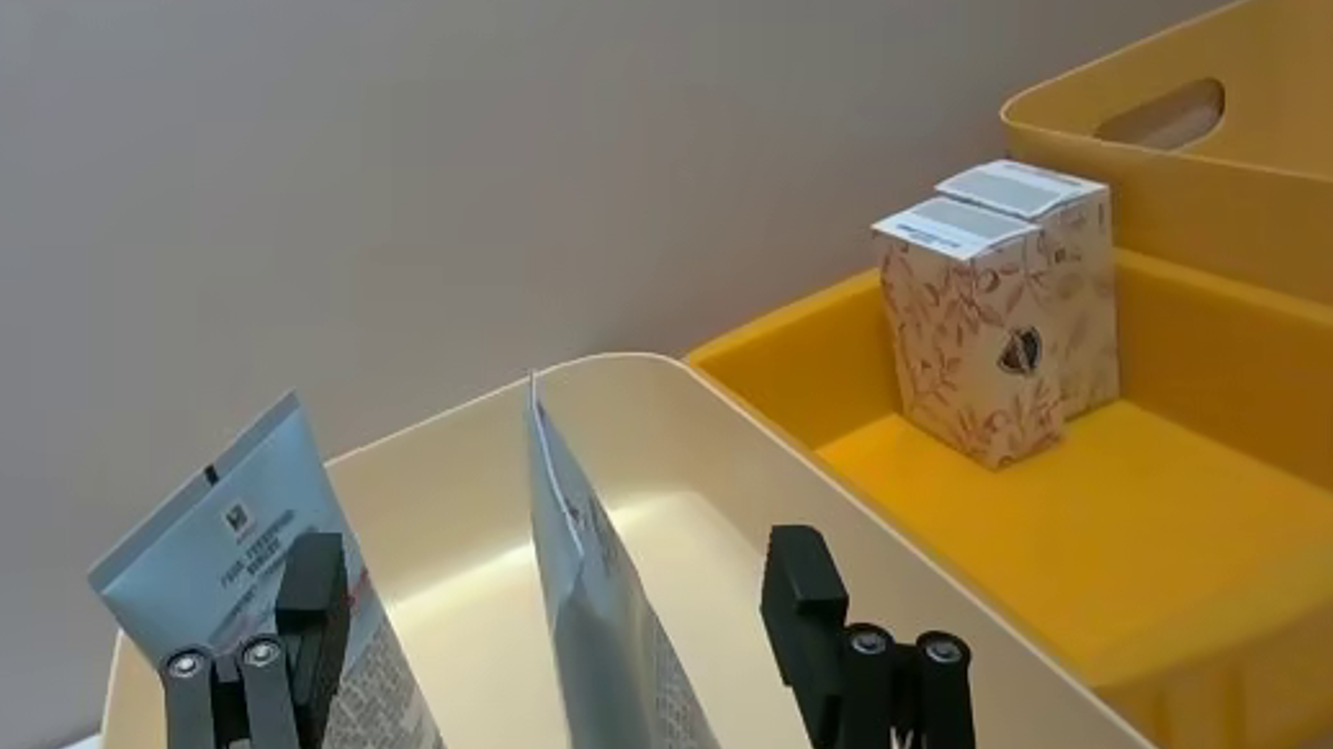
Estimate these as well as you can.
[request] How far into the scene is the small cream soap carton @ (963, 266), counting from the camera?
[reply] 37.8 cm.
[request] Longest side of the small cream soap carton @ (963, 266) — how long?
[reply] 10.9 cm.
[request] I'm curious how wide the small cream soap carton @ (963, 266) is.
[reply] 6.5 cm.
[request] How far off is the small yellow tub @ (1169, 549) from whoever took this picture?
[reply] 35.6 cm.
